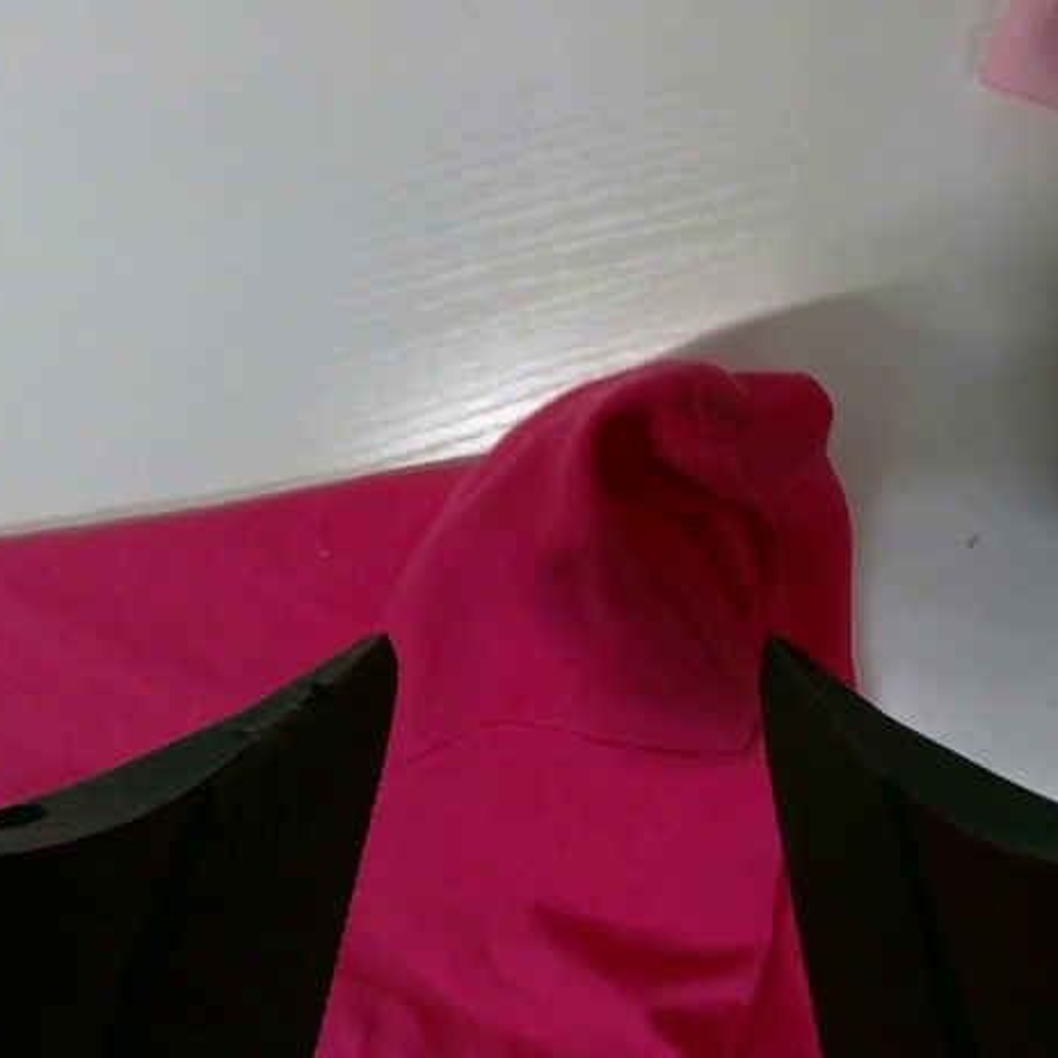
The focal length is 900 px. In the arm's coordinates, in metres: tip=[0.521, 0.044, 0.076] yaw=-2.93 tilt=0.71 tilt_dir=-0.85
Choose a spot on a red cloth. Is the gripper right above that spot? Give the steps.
Red cloth: at (572, 926)
Spot straight below the gripper: (681, 568)
Gap right in the image ≈ -0.026 m
Gap up in the image ≈ -0.097 m
Image right, in the arm's axes = (cos(yaw), sin(yaw)) = (cos(-2.93), sin(-2.93)) = (-0.978, -0.210)
Image up, in the arm's axes = (-sin(yaw), cos(yaw)) = (0.210, -0.978)
Move = gap right × image right + gap up × image up = -0.026 × (-0.978, -0.210) + (-0.097) × (0.210, -0.978) = (0.005, 0.100) m
New position = tip + move = (0.521, 0.044) + (0.005, 0.100) = (0.526, 0.144) m
Distance to move = √(0.005² + 0.100²) = 0.100 m
Lined up (within 0.02 m)? 0.100 ≥ 0.02, so no
